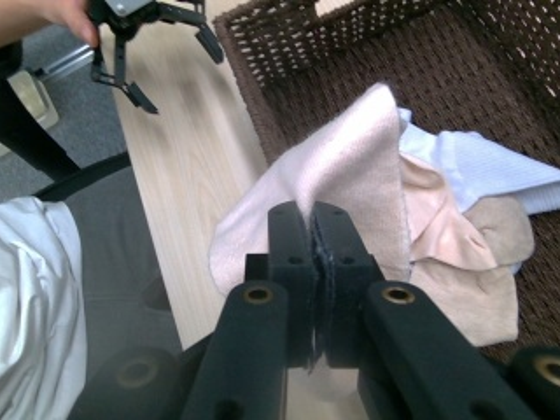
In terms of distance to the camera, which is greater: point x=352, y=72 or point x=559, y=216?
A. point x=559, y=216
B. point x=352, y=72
B
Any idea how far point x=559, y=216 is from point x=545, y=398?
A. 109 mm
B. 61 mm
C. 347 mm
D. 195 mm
C
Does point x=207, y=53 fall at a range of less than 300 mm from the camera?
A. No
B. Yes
A
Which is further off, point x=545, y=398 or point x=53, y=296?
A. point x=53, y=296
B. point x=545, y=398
A
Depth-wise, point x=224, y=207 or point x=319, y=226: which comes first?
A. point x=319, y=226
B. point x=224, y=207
A
